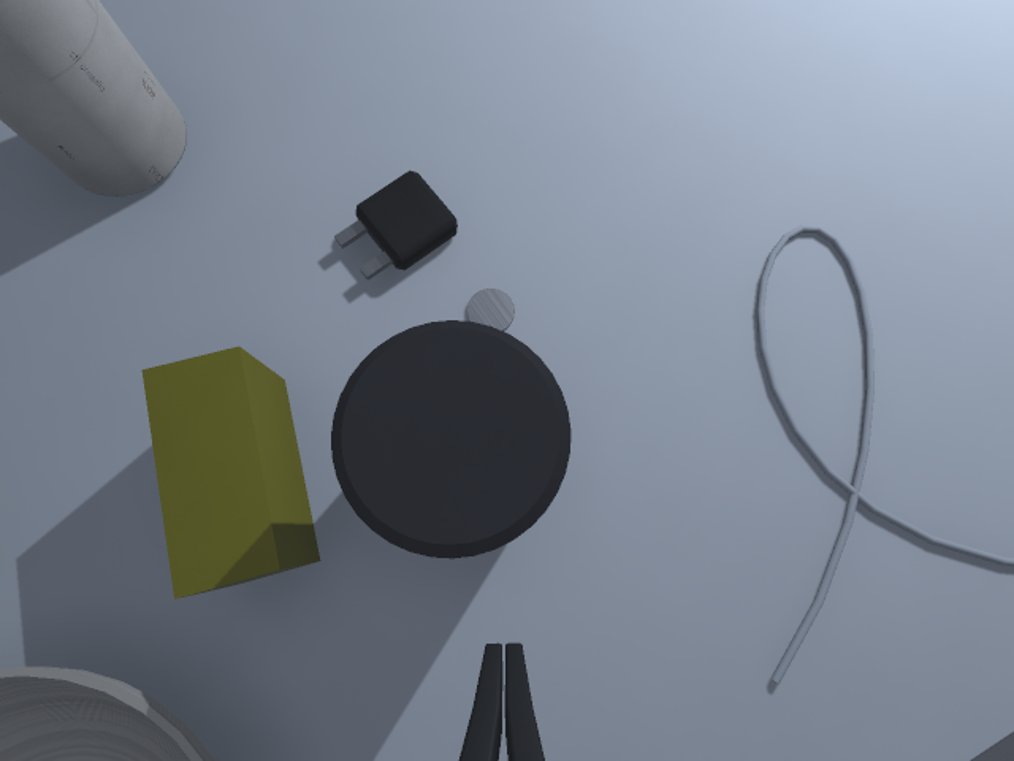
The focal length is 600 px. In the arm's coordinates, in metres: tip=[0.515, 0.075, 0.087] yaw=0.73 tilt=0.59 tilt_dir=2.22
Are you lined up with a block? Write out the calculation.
Block: pixel (227, 471)
Spot straight below the gripper: (495, 597)
Gap right in the picture ≈ -0.103 m
Gap up in the picture ≈ 0.053 m
Picture right, in the arm's axes = (cos(yaw), sin(yaw)) = (cos(0.73), sin(0.73)) = (0.745, 0.667)
Picture up, in the arm's axes = (-sin(yaw), cos(yaw)) = (-0.667, 0.745)
Move = gap right × picture right + gap up × picture up = -0.103 × (0.745, 0.667) + 0.053 × (-0.667, 0.745) = (-0.112, -0.029) m
Target = tip + move = (0.515, 0.075) + (-0.112, -0.029) = (0.403, 0.046) m
Distance to move = √((-0.112)² + (-0.029)²) = 0.116 m
Lined up (within 0.02 m)? 0.116 ≥ 0.02, so no
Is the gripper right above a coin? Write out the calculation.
Coin: pixel (491, 308)
Spot straight below the gripper: (495, 597)
Gap right in the picture ≈ -0.001 m
Gap up in the picture ≈ 0.140 m
Picture right, in the arm's axes = (cos(yaw), sin(yaw)) = (cos(0.73), sin(0.73)) = (0.745, 0.667)
Picture up, in the arm's axes = (-sin(yaw), cos(yaw)) = (-0.667, 0.745)
Move = gap right × picture right + gap up × picture up = -0.001 × (0.745, 0.667) + 0.140 × (-0.667, 0.745) = (-0.094, 0.104) m
Target = tip + move = (0.515, 0.075) + (-0.094, 0.104) = (0.421, 0.179) m
Distance to move = √((-0.094)² + 0.104²) = 0.140 m
Lined up (within 0.02 m)? 0.140 ≥ 0.02, so no
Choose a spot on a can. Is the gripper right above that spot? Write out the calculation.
Can: pixel (450, 439)
Spot straight below the gripper: (495, 597)
Gap right in the picture ≈ -0.015 m
Gap up in the picture ≈ 0.057 m
Picture right, in the arm's axes = (cos(yaw), sin(yaw)) = (cos(0.73), sin(0.73)) = (0.745, 0.667)
Picture up, in the arm's axes = (-sin(yaw), cos(yaw)) = (-0.667, 0.745)
Move = gap right × picture right + gap up × picture up = -0.015 × (0.745, 0.667) + 0.057 × (-0.667, 0.745) = (-0.049, 0.032) m
Target = tip + move = (0.515, 0.075) + (-0.049, 0.032) = (0.466, 0.107) m
Distance to move = √((-0.049)² + 0.032²) = 0.059 m
Lined up (within 0.02 m)? 0.059 ≥ 0.02, so no
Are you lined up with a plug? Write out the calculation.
Plug: pixel (401, 224)
Spot straight below the gripper: (495, 597)
Gap right in the picture ≈ -0.046 m
Gap up in the picture ≈ 0.179 m
Picture right, in the arm's axes = (cos(yaw), sin(yaw)) = (cos(0.73), sin(0.73)) = (0.745, 0.667)
Picture up, in the arm's axes = (-sin(yaw), cos(yaw)) = (-0.667, 0.745)
Move = gap right × picture right + gap up × picture up = -0.046 × (0.745, 0.667) + 0.179 × (-0.667, 0.745) = (-0.154, 0.103) m
Target = tip + move = (0.515, 0.075) + (-0.154, 0.103) = (0.361, 0.178) m
Distance to move = √((-0.154)² + 0.103²) = 0.185 m
Lined up (within 0.02 m)? 0.185 ≥ 0.02, so no
